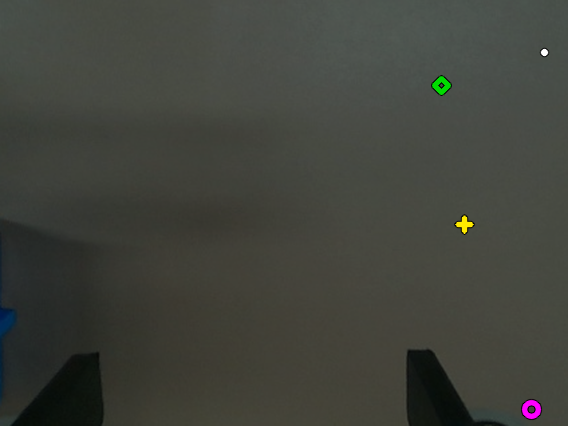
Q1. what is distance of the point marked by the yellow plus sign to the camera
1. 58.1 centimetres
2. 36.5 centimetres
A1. 1

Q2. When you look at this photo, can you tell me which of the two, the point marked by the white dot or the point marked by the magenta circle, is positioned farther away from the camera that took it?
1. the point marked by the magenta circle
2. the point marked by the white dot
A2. 1

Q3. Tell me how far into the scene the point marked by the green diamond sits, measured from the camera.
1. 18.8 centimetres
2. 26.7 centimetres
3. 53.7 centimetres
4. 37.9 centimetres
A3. 3

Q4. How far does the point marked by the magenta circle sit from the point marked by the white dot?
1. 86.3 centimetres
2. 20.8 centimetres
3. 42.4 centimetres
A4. 3

